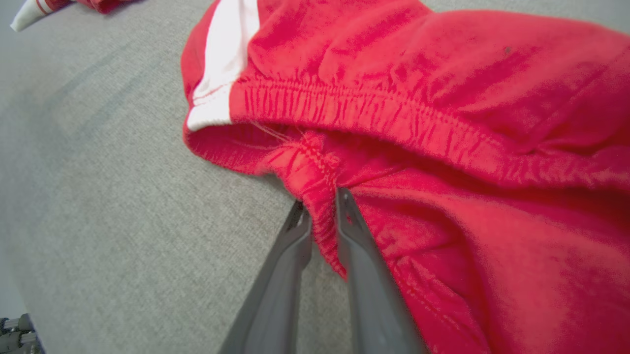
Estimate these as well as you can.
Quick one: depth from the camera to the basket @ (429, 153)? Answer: Basket not visible
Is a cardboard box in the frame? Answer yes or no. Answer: No
